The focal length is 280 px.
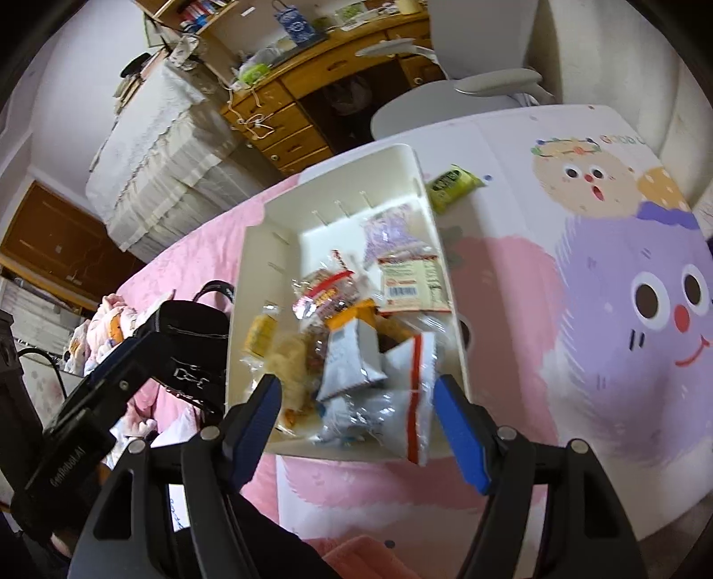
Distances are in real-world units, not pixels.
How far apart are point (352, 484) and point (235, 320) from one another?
231mm

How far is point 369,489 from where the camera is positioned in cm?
24.7

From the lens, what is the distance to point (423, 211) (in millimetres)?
326

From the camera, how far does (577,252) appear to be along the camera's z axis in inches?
8.82

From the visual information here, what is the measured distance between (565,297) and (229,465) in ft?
0.980

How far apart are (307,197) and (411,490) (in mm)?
373

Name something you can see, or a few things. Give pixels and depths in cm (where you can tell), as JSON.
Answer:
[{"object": "table", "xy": [579, 356], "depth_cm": 19.6}, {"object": "orange-and-white packet", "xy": [352, 352], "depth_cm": 19.2}, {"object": "green packet", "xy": [452, 185], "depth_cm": 30.2}, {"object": "yellow packet", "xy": [261, 332]}, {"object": "white bin", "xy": [263, 250], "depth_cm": 36.8}]

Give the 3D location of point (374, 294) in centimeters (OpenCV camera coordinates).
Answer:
(2.0, -1.4, 32.1)

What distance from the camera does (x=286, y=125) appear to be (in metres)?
1.051

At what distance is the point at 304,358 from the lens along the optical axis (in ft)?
0.897

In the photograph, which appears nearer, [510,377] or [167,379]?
[510,377]

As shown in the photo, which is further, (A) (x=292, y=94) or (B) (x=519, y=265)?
(A) (x=292, y=94)

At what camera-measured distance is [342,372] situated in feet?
0.597

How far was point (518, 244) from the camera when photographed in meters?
0.260

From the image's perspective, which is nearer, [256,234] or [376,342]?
[376,342]

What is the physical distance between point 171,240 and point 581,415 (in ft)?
7.133

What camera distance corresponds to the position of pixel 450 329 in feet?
0.810

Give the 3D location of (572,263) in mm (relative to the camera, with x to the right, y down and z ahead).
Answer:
(230, -46, 224)
